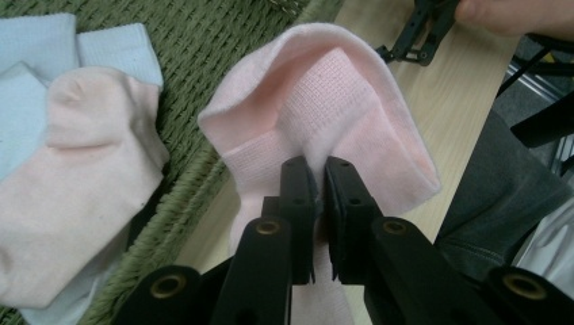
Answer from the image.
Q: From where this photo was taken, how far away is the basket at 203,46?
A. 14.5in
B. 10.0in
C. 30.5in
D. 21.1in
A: B
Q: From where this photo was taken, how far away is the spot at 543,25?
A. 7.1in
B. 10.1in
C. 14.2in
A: B
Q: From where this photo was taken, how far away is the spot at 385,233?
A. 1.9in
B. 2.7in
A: B
